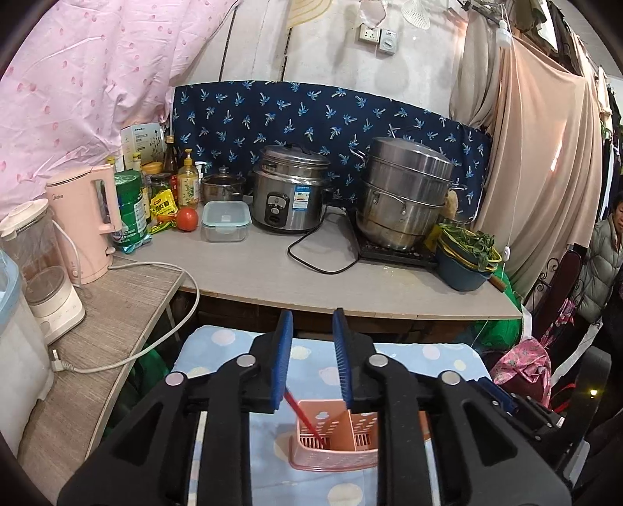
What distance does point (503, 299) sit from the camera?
0.652 m

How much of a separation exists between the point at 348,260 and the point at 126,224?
2.119ft

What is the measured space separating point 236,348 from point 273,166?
0.515 m

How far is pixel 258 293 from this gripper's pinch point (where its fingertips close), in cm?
40.9

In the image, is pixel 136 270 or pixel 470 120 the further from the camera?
pixel 470 120

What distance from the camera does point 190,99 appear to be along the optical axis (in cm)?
77.1

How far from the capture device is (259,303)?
0.506 metres

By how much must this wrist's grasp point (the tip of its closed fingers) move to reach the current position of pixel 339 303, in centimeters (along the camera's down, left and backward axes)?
(8.2, -6.2, -40.3)

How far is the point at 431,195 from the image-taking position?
24.08 inches

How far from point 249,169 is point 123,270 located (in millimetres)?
690

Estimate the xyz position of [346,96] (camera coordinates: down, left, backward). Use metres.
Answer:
(-0.607, -0.134, -0.782)

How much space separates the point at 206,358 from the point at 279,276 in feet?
0.889

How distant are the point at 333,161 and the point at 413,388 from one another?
974mm

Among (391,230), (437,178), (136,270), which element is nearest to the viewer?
(136,270)

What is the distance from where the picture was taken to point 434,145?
2.874 ft

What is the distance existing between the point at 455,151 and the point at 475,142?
129 mm

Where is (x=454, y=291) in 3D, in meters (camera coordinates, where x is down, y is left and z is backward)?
(0.124, -0.447, -0.653)

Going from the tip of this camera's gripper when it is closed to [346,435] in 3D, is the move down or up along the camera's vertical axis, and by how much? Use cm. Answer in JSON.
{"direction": "down", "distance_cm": 18.4}

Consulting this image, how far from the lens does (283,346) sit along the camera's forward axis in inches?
3.69

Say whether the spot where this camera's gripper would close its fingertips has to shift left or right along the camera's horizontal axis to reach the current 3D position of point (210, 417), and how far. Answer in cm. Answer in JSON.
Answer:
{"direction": "left", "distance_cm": 2.8}

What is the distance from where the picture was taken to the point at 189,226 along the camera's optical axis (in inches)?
26.77

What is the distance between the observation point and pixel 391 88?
2.792 feet

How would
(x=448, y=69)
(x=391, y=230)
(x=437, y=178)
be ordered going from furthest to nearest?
(x=448, y=69) → (x=391, y=230) → (x=437, y=178)

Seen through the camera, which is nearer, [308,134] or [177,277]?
[177,277]

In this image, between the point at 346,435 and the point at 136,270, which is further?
the point at 136,270

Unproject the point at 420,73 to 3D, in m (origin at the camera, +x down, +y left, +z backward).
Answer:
(-0.838, -0.506, -0.801)

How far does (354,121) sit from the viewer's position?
2.738 ft
